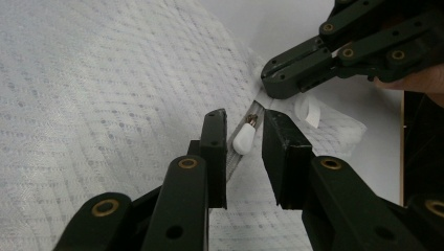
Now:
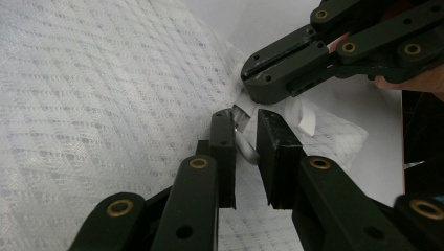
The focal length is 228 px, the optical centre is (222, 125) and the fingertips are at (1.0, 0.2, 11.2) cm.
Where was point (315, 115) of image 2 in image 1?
[320, 111]
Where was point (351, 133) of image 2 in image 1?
[352, 126]
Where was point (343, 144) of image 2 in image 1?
[345, 135]
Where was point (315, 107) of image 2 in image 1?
[322, 104]
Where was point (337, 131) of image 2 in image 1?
[341, 124]
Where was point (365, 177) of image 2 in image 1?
[364, 166]
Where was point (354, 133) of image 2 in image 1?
[355, 126]
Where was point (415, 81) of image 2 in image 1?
[407, 82]
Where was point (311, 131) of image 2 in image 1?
[316, 124]
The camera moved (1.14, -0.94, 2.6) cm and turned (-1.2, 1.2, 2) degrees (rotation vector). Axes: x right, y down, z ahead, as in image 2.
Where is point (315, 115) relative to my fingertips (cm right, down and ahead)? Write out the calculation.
Match in image 1: (320, 111)
Lens distortion: small
With the camera's turn undone = (320, 111) rotated by (1.2, -1.2, -2) degrees = (314, 103)
Parallax in y = 103 − 115 = -12 px
Pixels from centre = 103 − 125 = -22 px
Depth = (focal length × move down − pixels from centre × move ahead) / parallax = (228 × (-0.94) − (-22) × 2.6) / (-12) = (-214.32 − (-57.2)) / (-12) = -157.12 / (-12) = 13.1 cm
Right of the camera = (x − centre x) × depth / focal length = (315 − 222) × 13.1 / 228 = 5.3 cm
Down from the camera = (y − centre y) × depth / focal length = (115 − 125) × 13.1 / 228 = -0.6 cm
From the fingertips = (right, down, depth) − fingertips = (5.3, -0.6, 13.1) − (1.0, 0.2, 11.2) = (4.3, -0.8, 1.9) cm
Between the fingers? no
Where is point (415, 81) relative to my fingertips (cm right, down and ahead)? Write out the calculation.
Match in image 1: (407, 82)
Lens distortion: small, but the point shifts too little to triangulate reliably
Depth ≈ 12.0 cm
Right of the camera ≈ 10.3 cm
Down from the camera ≈ -2.4 cm
From the fingertips = (right, down, depth) − fingertips = (10.3, -2.4, 12.0) − (1.0, 0.2, 11.2) = (9.3, -2.6, 0.8) cm
Between the fingers? no
